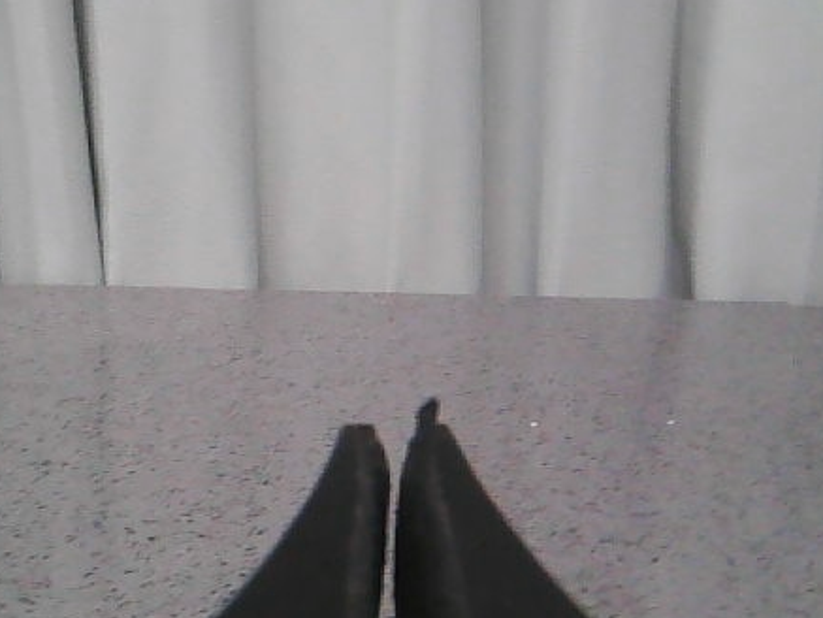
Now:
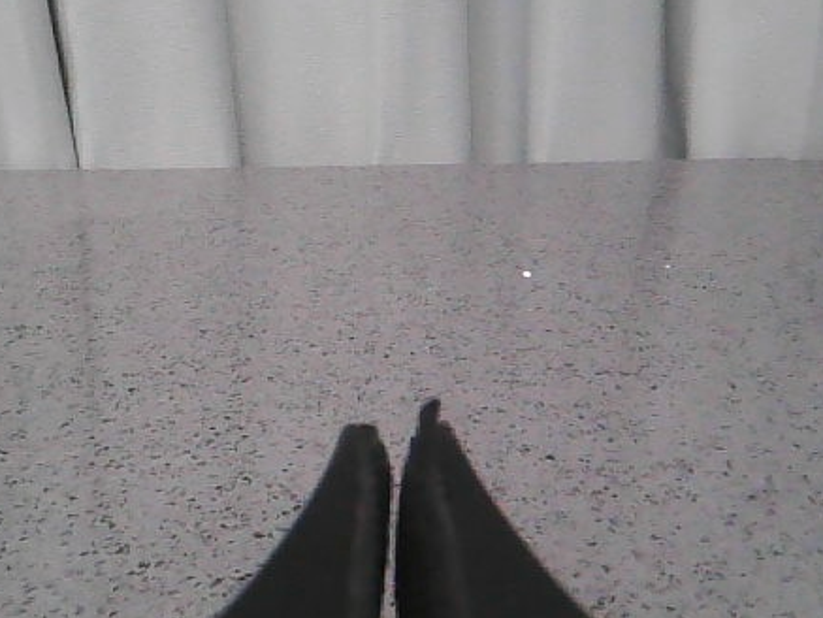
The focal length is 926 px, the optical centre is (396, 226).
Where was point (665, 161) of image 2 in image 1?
[671, 301]
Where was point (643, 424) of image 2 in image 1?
[643, 601]
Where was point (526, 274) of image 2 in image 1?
[533, 424]
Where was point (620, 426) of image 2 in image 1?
[621, 602]
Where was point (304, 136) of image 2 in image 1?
[322, 261]
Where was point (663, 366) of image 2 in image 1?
[665, 535]
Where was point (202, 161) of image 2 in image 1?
[223, 282]
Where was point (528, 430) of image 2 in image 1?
hidden
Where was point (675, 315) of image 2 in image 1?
[677, 478]
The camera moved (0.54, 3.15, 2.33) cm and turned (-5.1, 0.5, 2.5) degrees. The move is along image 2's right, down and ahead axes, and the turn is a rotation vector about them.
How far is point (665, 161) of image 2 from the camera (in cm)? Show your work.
Same point in image 1: (671, 301)
Lens distortion: small
With the camera's turn undone = (671, 301) rotated by (5.1, -0.5, -2.5) degrees = (663, 207)
Disparity in y = 207 - 161 = 46 px
Pixels from centre = 207 - 226 = -19 px
Depth = (focal length * move down - pixels from centre * move ahead) / disparity = (926 * 3.15 - (-19) * 2.33) / 46 = (2916.9 - (-44.27)) / 46 = 2961.17 / 46 = 64.4 cm
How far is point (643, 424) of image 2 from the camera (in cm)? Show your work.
Same point in image 1: (643, 601)
Lens distortion: small
With the camera's turn undone = (643, 601) rotated by (5.1, -0.5, -2.5) degrees = (641, 497)
Disparity in y = 497 - 424 = 73 px
Pixels from centre = 497 - 226 = 271 px
Depth = (focal length * move down - pixels from centre * move ahead) / disparity = (926 * 3.15 - 271 * 2.33) / 73 = (2916.9 - 631.43) / 73 = 2285.47 / 73 = 31.3 cm
